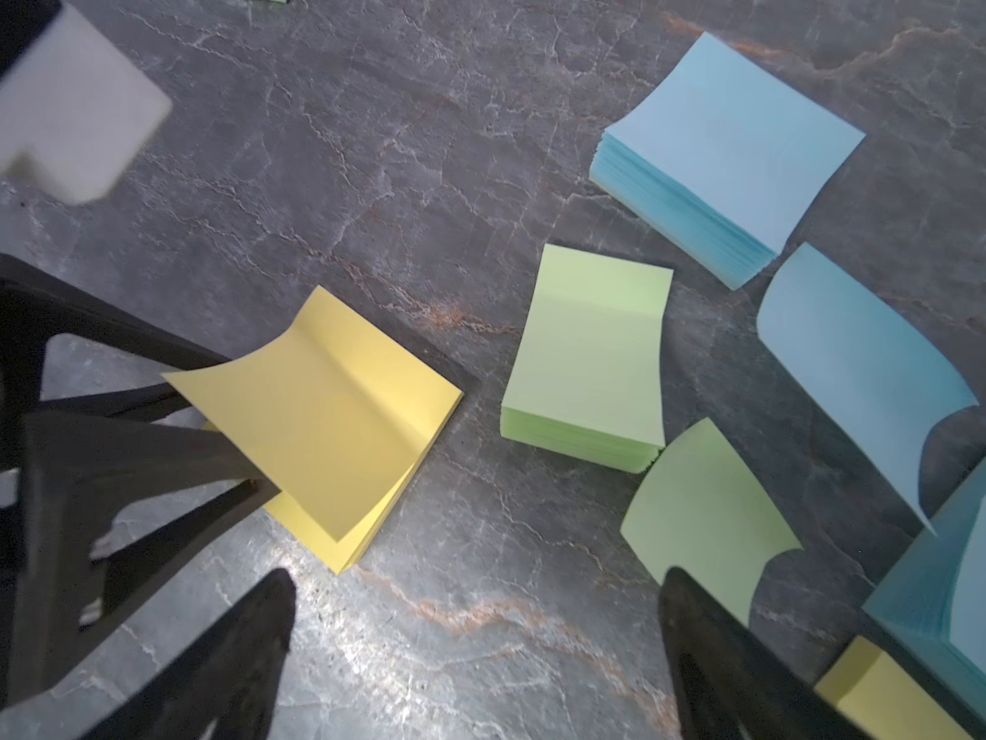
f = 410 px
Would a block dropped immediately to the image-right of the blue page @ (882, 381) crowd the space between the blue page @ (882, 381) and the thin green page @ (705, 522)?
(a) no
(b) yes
a
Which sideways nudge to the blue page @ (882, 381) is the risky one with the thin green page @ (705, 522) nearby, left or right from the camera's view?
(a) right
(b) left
b
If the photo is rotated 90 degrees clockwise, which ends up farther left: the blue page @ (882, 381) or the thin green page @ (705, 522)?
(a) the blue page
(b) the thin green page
b
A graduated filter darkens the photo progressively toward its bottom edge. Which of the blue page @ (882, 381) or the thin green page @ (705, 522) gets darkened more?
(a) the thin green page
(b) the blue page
a
